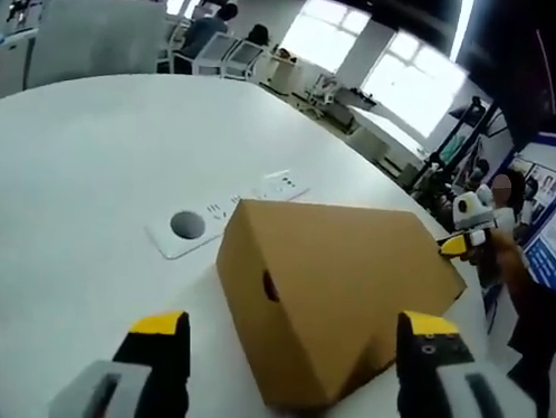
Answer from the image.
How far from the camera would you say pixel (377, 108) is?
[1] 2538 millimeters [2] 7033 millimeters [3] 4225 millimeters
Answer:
[3] 4225 millimeters
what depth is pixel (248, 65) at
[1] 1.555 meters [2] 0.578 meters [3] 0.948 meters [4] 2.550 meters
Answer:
[4] 2.550 meters
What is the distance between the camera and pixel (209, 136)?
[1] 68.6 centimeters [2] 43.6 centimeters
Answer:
[2] 43.6 centimeters
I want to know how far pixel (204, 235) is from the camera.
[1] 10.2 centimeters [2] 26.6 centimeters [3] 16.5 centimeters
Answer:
[2] 26.6 centimeters
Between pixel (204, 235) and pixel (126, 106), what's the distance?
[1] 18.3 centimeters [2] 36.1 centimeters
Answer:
[2] 36.1 centimeters
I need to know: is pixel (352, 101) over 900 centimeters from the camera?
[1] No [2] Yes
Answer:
[1] No
